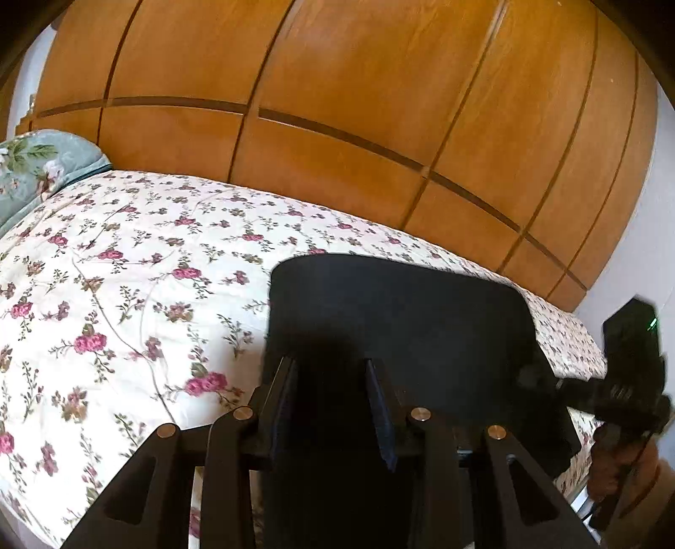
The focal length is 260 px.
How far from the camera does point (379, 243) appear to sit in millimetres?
464

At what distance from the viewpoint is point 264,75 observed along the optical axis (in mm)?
349

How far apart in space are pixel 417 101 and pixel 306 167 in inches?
10.84

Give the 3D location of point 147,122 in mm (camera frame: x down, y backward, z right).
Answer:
(-363, -353, -392)

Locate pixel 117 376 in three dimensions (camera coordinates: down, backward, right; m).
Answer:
(0.062, -0.133, -0.157)

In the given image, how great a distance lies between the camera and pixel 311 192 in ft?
1.706

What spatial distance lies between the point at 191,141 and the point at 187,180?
96 mm

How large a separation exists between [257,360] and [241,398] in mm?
39

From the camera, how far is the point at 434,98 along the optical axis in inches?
15.49

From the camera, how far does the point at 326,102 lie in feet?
1.316

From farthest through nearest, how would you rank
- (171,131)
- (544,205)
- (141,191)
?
(544,205) → (171,131) → (141,191)

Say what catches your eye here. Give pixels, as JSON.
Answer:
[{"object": "folded black pants", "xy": [396, 321]}]

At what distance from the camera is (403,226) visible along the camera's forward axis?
1.925ft

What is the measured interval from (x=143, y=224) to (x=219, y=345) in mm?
220

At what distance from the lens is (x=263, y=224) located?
0.375 meters

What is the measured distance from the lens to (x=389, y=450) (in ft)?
0.224

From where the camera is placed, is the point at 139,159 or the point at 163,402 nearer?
the point at 163,402

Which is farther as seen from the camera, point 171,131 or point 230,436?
point 171,131
